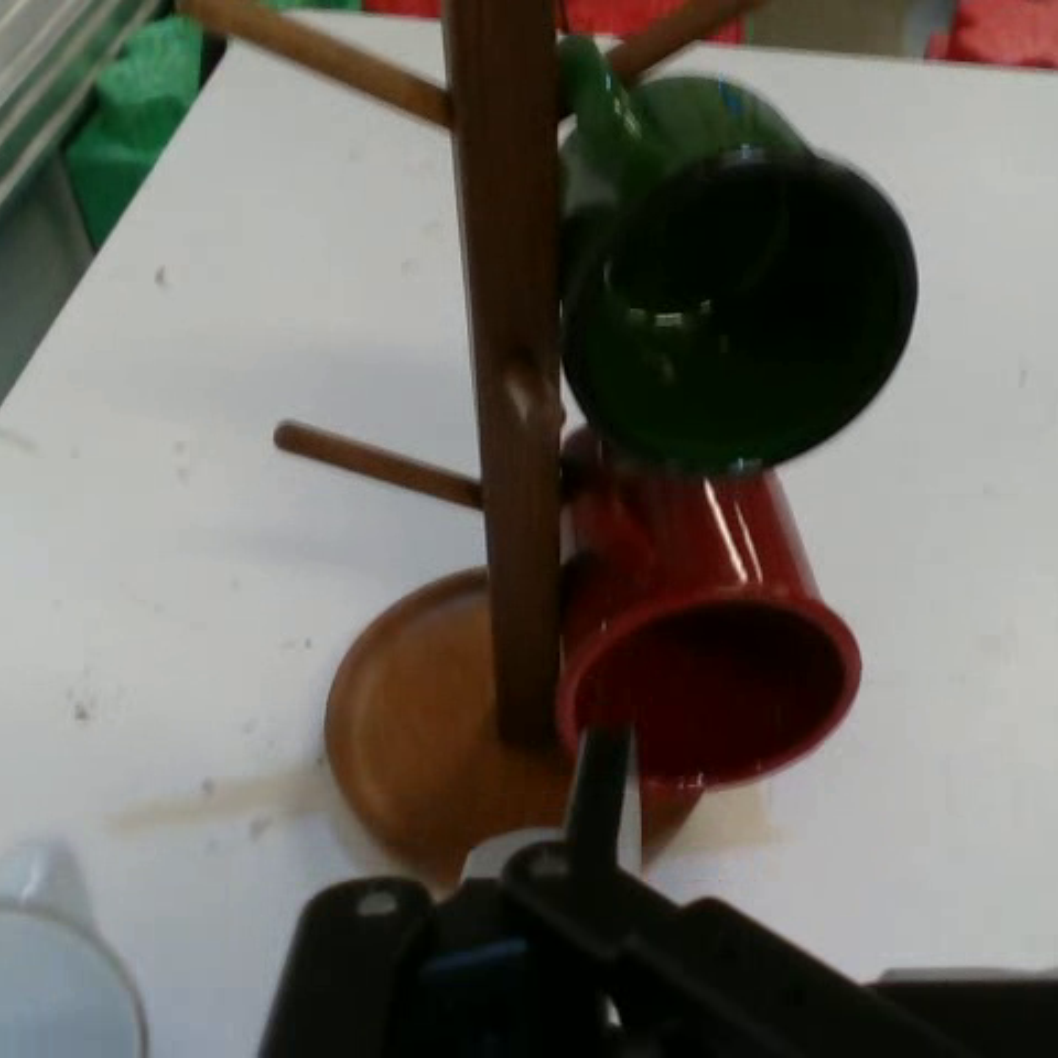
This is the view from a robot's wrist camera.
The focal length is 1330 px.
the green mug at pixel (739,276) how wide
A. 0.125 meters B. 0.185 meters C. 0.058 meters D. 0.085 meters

D

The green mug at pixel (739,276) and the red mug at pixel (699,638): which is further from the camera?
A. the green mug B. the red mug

B

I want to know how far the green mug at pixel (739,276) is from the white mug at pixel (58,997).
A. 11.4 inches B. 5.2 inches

A

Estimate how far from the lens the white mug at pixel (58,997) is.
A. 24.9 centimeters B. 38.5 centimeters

B

